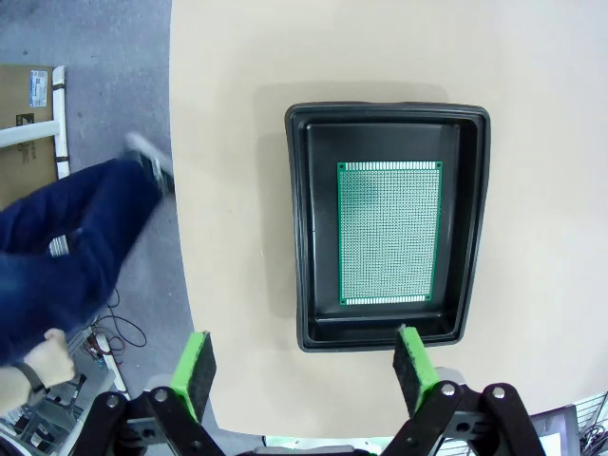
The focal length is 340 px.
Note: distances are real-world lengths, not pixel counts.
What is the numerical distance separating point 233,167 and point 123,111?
104.5 centimetres

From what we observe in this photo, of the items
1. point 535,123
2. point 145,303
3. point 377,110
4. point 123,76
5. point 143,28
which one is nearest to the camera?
point 377,110

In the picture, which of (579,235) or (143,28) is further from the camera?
(143,28)

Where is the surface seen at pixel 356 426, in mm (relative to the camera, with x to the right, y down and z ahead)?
(60, 221, 344)

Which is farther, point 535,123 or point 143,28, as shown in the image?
point 143,28

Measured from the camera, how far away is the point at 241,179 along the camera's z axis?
251mm

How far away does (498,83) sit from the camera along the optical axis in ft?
0.704

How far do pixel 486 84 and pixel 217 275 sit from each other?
26.7 centimetres

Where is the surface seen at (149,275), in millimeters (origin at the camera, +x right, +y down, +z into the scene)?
(-631, 175, 1290)

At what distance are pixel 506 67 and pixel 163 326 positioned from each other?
59.42 inches

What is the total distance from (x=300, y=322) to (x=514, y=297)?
0.667 ft

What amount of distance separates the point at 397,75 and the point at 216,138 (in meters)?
0.140

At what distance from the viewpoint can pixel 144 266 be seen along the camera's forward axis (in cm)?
127.7

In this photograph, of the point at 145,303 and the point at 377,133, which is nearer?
the point at 377,133

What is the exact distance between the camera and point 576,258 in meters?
0.261

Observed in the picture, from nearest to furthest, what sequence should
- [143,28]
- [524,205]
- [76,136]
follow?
[524,205], [143,28], [76,136]

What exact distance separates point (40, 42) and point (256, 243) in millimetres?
1454

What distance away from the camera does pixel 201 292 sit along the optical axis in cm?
28.7

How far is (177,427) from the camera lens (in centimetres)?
7.3

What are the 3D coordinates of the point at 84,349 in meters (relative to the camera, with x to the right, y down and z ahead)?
(-1.166, 0.619, 1.470)

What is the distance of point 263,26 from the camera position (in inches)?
8.30

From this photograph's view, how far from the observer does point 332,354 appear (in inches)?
12.05

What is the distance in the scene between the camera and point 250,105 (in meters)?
0.232
